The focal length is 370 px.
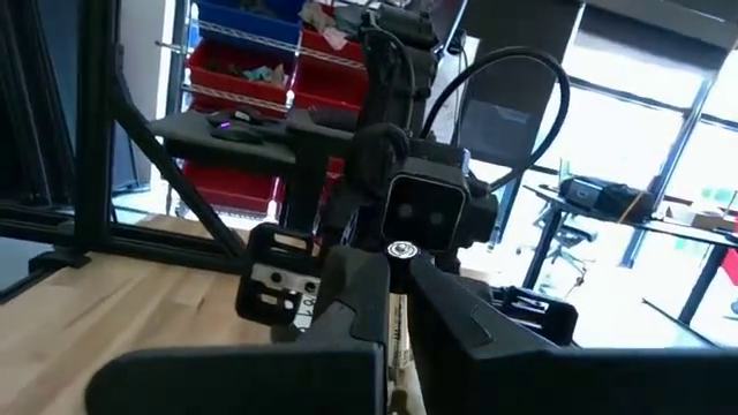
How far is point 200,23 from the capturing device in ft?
6.729

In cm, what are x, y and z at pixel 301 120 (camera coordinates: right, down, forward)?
(-17.1, -22.6, 96.6)

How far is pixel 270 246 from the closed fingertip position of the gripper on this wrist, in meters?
0.133

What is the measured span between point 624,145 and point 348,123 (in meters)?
3.521

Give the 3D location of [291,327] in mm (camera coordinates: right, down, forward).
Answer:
(-45, 70, 220)

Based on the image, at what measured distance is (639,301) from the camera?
3135 millimetres

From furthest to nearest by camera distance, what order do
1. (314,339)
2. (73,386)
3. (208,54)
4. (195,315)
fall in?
(208,54) → (195,315) → (73,386) → (314,339)

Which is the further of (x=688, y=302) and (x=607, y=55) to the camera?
(x=607, y=55)

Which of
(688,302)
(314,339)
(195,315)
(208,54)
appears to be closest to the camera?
(314,339)

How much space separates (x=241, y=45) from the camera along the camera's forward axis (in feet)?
6.899

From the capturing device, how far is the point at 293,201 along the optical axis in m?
0.916

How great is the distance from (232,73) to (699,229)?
122.32 inches

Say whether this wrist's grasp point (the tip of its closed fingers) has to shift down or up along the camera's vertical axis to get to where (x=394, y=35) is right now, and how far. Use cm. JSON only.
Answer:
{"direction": "up", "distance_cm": 20.8}

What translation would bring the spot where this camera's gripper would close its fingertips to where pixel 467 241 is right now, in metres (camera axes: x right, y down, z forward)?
(0.052, 0.002, 0.126)

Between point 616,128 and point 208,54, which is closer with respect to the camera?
point 208,54

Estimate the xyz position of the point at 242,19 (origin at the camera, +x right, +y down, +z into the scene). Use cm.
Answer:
(-68.9, -104.0, 205.1)

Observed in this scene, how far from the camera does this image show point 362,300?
0.076 metres

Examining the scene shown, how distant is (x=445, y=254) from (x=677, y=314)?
367.6 cm

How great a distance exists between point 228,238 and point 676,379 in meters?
0.589

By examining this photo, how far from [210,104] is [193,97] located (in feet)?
0.389

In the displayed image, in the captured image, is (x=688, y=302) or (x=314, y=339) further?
(x=688, y=302)

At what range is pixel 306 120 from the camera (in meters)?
0.974

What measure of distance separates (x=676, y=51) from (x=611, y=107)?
70.7cm

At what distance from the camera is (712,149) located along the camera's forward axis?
3.394 meters

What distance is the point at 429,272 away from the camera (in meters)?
0.091

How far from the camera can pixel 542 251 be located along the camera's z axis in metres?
2.504

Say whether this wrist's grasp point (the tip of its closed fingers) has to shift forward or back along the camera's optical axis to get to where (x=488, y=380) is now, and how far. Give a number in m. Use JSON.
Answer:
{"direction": "back", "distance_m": 0.062}
